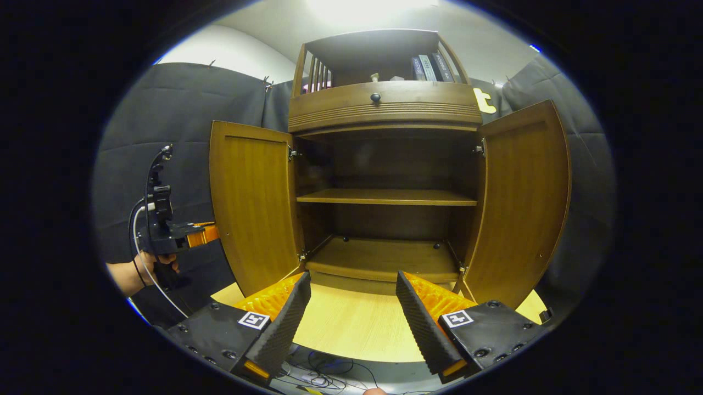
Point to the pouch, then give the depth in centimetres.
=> I don't see any pouch in this image.
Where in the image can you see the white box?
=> I can't find the white box in this picture.
When you look at this picture and think about how far things are from the camera, which would you say is nearer, point 364,309 or point 407,267? Tell me briefly.
=> Going with point 364,309.
What depth does the camera see point 447,314 at? Tell me briefly.
=> Its depth is about 6.4 cm.
